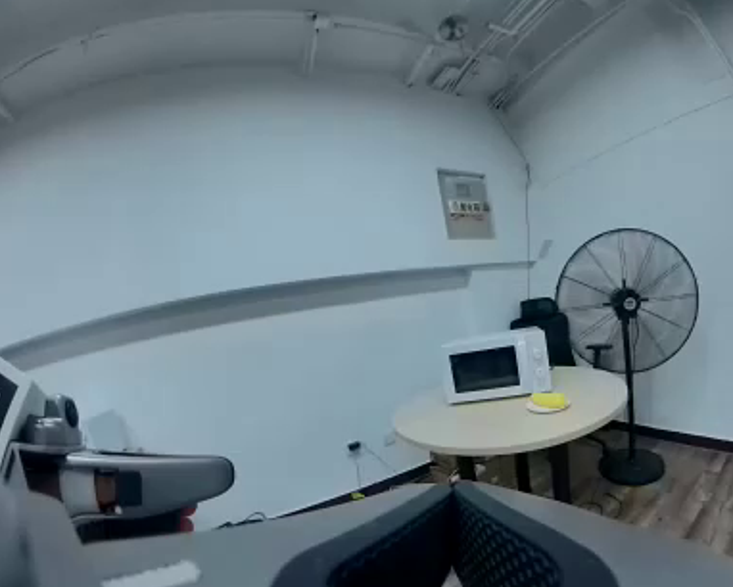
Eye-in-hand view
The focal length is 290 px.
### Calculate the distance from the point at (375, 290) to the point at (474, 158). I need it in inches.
54.7 in

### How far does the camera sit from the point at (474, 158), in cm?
223.0 cm

